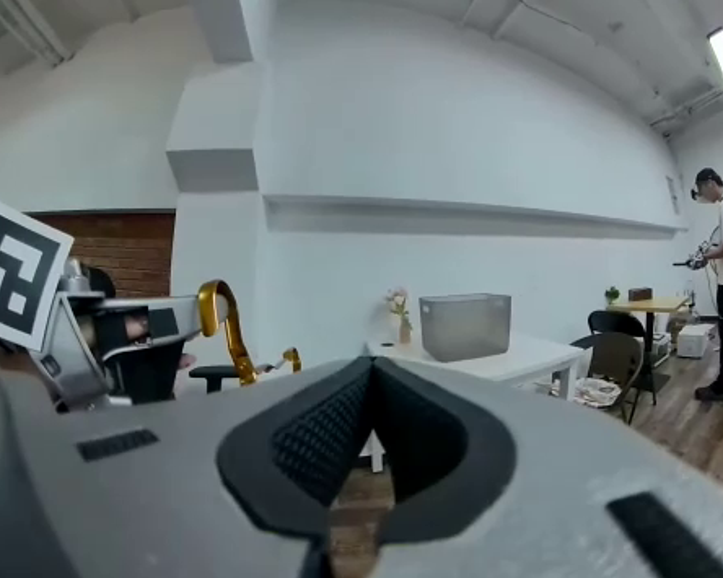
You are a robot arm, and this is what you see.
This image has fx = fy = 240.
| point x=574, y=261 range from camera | 61.5 inches |
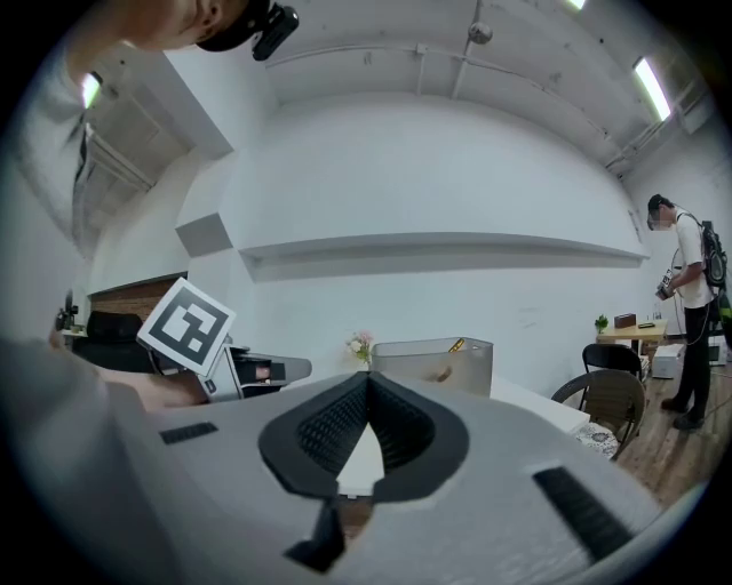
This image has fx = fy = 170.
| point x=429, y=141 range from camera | 37.0 inches |
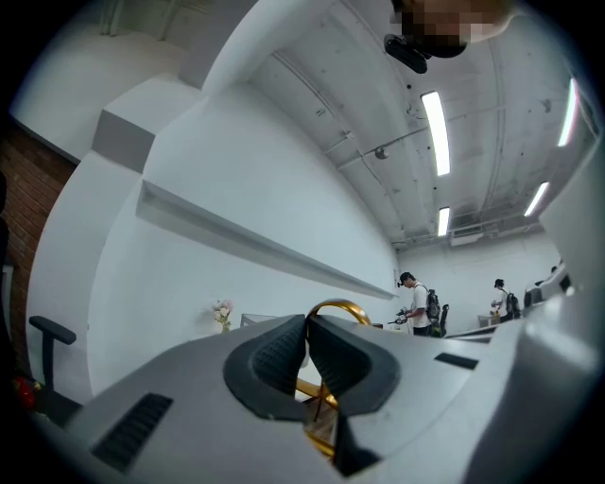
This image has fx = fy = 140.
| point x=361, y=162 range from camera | 79.4 inches |
